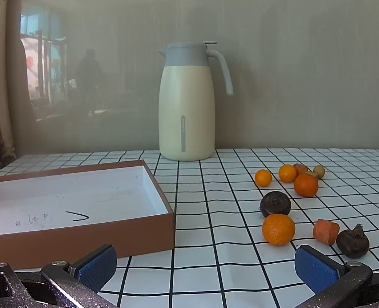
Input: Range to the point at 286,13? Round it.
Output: Close to 0.66 m.
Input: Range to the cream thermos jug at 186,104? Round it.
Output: Close to 0.59 m.
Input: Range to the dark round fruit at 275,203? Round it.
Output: Close to 0.35 m.
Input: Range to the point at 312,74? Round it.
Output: Close to 0.71 m.
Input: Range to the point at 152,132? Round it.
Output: Close to 0.75 m.
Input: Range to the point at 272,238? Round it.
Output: Close to 0.29 m.
